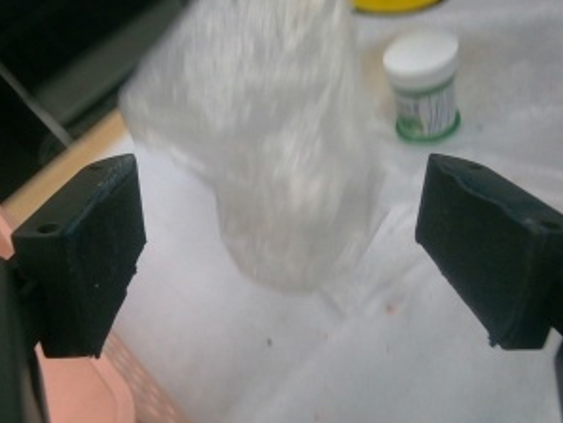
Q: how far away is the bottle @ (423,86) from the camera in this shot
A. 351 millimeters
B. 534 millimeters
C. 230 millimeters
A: C.
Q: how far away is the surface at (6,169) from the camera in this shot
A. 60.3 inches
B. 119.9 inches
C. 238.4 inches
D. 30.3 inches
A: A.
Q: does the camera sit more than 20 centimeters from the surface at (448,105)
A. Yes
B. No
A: A.
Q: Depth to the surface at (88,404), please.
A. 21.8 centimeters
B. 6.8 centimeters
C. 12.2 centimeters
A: A.
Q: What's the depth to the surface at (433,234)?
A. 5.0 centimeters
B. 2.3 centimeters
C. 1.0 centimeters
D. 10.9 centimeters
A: D.
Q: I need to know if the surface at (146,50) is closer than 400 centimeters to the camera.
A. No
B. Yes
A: B.
